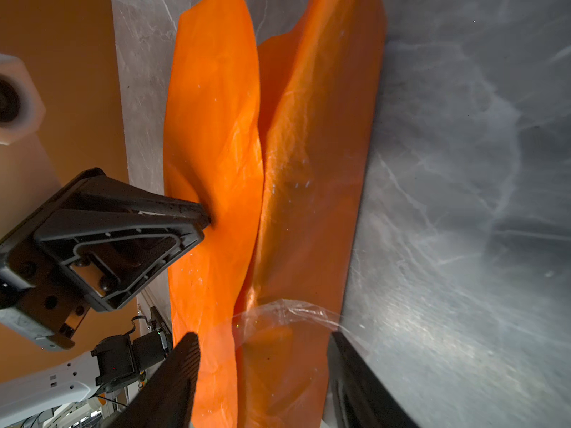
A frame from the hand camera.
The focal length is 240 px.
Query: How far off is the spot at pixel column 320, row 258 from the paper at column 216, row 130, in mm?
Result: 85
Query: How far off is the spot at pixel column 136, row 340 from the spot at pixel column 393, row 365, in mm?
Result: 556
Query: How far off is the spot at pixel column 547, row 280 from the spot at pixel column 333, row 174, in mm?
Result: 92
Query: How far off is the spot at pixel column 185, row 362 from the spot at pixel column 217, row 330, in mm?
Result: 68
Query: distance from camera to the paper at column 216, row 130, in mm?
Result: 120
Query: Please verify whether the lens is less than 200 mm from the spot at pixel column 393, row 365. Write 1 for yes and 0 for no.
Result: 1
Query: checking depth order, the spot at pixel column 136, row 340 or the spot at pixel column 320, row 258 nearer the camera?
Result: spot at pixel column 320, row 258
